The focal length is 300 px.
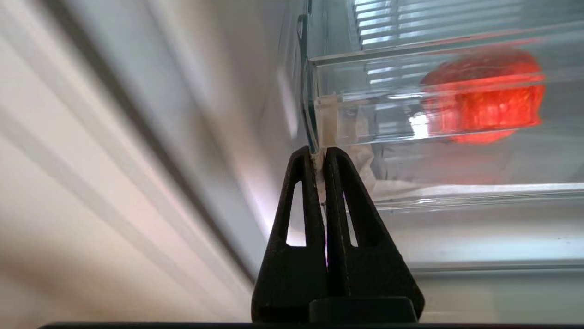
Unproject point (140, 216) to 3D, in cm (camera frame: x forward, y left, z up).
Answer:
(24.2, 12.1, -4.1)

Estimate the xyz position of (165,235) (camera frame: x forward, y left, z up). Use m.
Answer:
(0.263, 0.109, -0.061)

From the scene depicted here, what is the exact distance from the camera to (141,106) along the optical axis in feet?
0.589

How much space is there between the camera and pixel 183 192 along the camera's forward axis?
0.727 feet

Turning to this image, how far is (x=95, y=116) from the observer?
0.171 m

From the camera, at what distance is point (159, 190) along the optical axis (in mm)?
219

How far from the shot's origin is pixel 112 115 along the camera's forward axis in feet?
0.569

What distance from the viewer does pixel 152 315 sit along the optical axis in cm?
43.9

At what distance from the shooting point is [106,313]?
471 millimetres

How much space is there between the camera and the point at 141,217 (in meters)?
0.243

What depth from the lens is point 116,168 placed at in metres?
0.200
